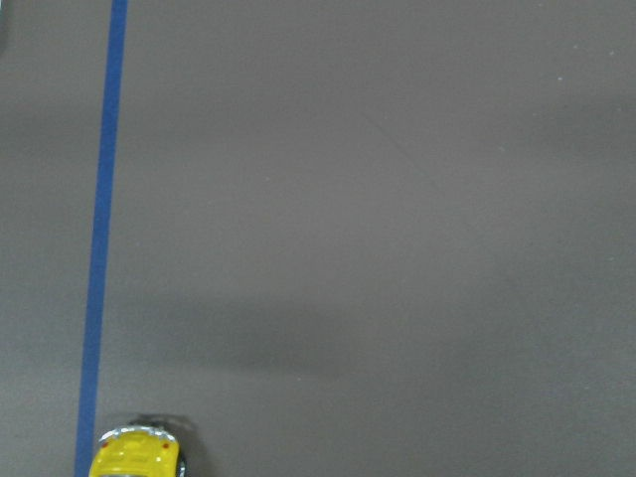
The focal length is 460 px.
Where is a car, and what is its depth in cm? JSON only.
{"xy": [140, 451], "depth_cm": 23.2}
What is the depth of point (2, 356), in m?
0.27
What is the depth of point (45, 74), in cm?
28.0
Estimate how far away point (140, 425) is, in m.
0.25
